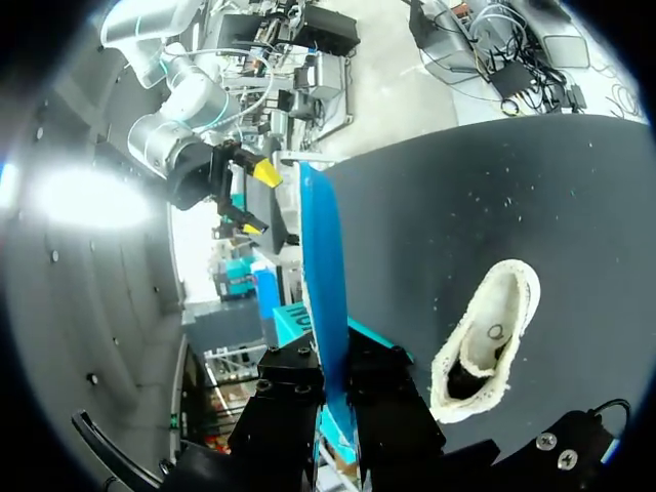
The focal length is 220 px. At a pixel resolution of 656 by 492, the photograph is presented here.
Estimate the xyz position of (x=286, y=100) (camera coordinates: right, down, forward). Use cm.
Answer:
(-49.7, -156.0, 178.4)

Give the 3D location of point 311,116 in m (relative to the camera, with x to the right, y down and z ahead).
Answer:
(-0.244, -1.397, 1.890)

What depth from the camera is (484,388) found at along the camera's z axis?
0.155 meters

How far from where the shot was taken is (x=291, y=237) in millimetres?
1280

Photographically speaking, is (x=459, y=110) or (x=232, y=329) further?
(x=232, y=329)

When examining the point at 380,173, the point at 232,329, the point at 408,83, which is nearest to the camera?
the point at 380,173

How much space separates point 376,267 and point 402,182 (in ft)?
0.570

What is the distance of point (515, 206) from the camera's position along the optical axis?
0.182 meters

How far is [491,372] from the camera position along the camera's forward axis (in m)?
0.154

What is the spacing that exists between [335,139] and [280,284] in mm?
1370

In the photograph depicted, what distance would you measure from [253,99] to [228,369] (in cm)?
495.0

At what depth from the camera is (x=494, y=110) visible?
0.566m

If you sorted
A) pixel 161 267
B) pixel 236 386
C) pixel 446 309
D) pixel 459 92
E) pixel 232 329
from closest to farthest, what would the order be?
pixel 446 309 < pixel 459 92 < pixel 232 329 < pixel 236 386 < pixel 161 267

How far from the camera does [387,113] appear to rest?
3.959ft

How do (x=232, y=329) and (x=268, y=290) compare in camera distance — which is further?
(x=232, y=329)

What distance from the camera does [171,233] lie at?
418.3 centimetres

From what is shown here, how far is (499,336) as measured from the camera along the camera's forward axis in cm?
20.0

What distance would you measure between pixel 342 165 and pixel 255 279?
111.3 centimetres

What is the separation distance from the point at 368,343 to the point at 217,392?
442.2cm

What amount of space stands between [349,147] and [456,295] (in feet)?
5.477

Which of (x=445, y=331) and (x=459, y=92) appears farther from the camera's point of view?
(x=459, y=92)

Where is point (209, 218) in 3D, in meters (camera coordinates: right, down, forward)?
(-3.126, -0.852, 4.715)

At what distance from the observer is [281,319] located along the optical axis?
554mm
